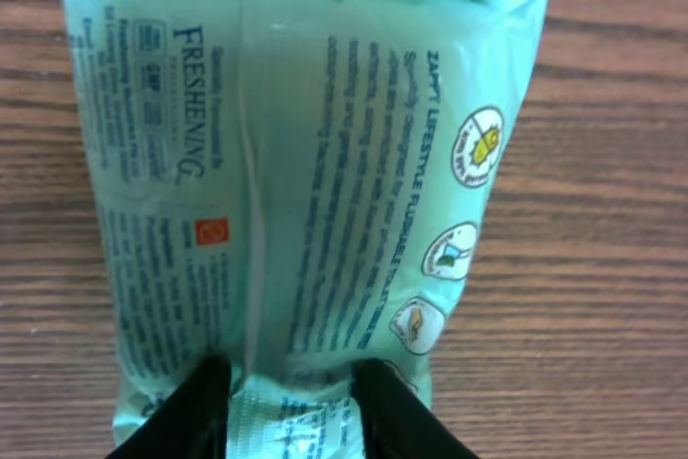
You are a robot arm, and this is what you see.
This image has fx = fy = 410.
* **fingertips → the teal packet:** 5.8 centimeters
